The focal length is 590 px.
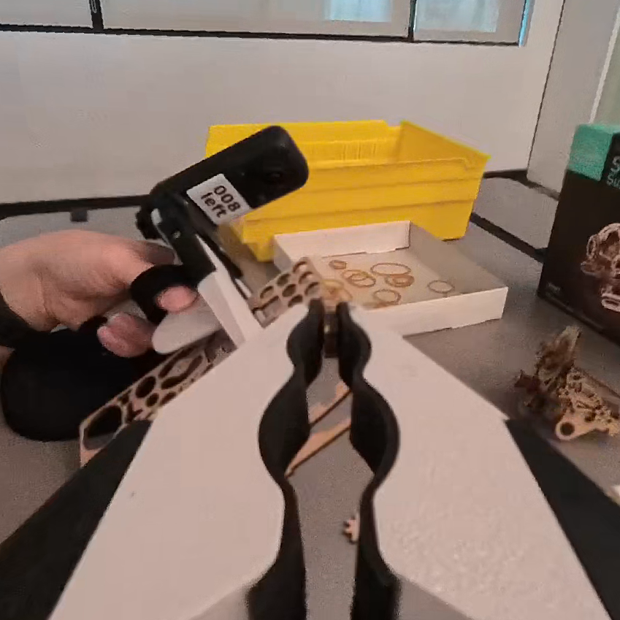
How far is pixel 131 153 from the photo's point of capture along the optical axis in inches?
113.58

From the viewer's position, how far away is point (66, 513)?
0.08 metres

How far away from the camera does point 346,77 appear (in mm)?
3109

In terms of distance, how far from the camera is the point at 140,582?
6.9 centimetres

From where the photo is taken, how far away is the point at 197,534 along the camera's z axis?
0.245 feet

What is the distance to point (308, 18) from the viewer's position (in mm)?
3005

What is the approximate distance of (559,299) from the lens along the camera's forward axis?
0.57 metres

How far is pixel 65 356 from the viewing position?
44.8 cm
